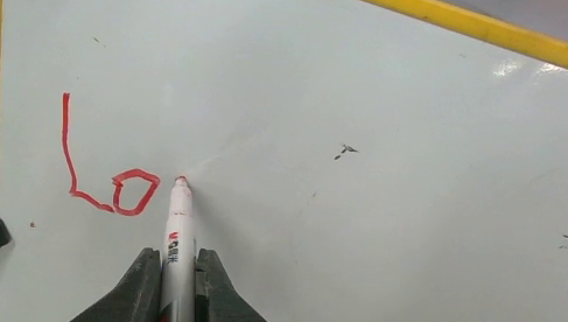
depth to point (216, 173) ... 18cm
straight-line distance point (48, 104) to point (423, 155) ... 14cm
camera-to-point (48, 104) distance ... 18cm
range point (325, 197) to point (70, 27) ... 11cm
line length point (189, 154) to point (497, 187) ... 10cm
